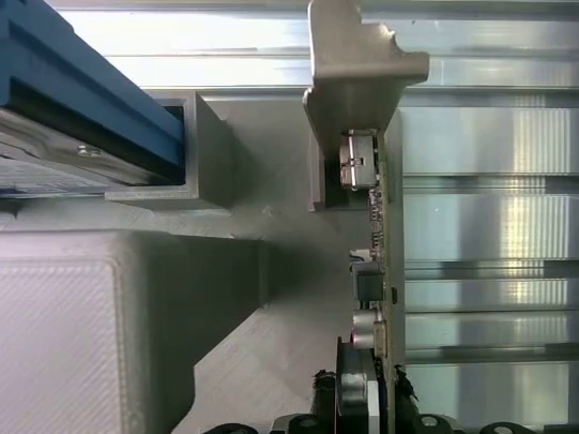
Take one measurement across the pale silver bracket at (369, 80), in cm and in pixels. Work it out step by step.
Real span ≈ 1.7 cm
Edge pixels: (313, 77), (412, 83)
Apparent span = sqrt((412 - 313)^2 + (83 - 77)^2) = 99 px
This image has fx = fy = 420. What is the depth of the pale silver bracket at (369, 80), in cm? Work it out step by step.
Distance from the camera = focal length * real span / apparent span = 420 * 1.7 / 99 = 7.2 cm
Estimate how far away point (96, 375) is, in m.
0.048
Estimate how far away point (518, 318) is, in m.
0.199
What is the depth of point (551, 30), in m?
0.192
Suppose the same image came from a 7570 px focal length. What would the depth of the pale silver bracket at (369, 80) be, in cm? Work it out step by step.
Distance from the camera = focal length * real span / apparent span = 7570 * 1.7 / 99 = 130.0 cm
